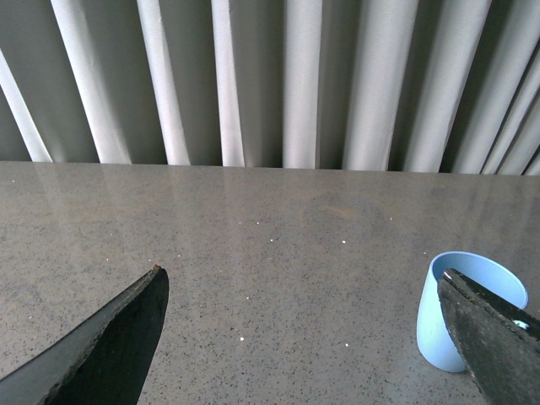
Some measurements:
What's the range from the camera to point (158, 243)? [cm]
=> 50.1cm
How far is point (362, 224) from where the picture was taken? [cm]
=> 54.8cm
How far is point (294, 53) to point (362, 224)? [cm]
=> 32.1cm
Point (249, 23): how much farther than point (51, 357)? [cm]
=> 49.8cm
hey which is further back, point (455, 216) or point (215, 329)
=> Point (455, 216)
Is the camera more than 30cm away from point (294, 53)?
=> Yes
